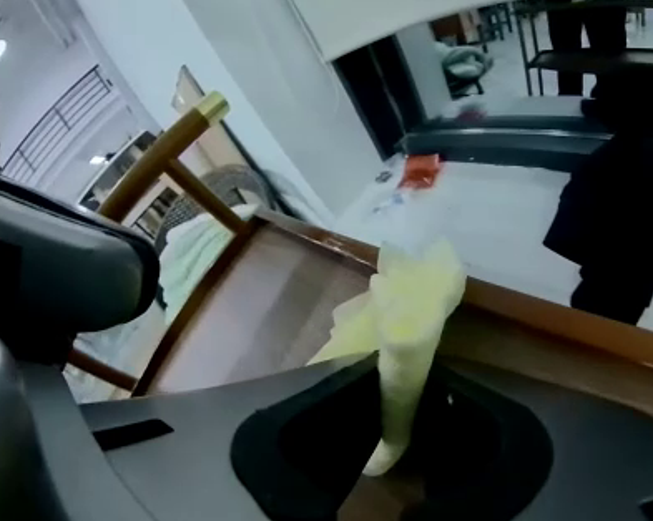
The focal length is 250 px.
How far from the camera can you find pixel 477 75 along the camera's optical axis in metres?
0.86

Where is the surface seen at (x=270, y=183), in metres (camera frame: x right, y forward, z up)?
(-0.217, 0.931, 0.282)

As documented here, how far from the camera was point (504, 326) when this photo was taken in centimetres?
8.7

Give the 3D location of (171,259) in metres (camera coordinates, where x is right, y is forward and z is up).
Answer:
(-0.470, 0.752, -0.005)

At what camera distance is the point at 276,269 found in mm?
222

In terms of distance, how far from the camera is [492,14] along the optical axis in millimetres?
2207

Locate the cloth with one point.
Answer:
[404,314]

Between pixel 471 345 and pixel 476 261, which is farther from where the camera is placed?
pixel 476 261

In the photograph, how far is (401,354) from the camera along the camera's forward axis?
86mm

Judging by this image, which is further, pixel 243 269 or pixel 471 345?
pixel 243 269

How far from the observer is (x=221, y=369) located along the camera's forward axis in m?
0.20

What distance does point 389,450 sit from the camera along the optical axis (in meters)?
0.10

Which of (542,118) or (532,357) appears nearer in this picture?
(532,357)

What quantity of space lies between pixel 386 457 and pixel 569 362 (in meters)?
0.09

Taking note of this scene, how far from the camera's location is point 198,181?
259 millimetres

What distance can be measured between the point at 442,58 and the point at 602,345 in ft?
4.36

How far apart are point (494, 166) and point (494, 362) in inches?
22.98

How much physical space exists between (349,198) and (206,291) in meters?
0.54
